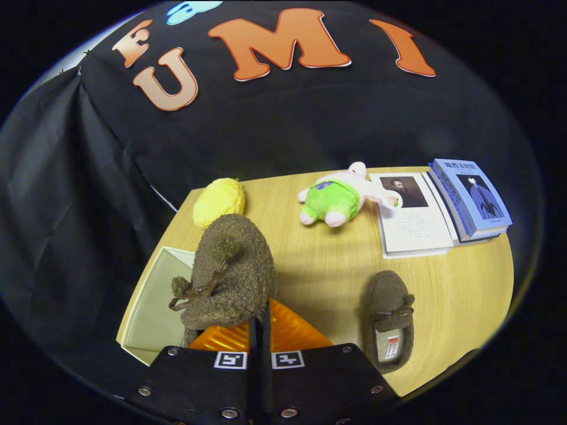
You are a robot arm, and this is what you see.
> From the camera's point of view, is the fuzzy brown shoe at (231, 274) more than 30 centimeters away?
no
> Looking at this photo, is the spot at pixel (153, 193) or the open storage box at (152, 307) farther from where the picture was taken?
the spot at pixel (153, 193)
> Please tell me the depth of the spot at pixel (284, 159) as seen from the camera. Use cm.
approx. 66.0 centimeters
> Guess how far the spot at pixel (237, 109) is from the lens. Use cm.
approx. 53.1 centimeters
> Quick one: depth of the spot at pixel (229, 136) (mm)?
approx. 619 millimeters
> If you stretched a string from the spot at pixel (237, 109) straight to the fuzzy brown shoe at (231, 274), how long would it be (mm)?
approx. 606 millimeters
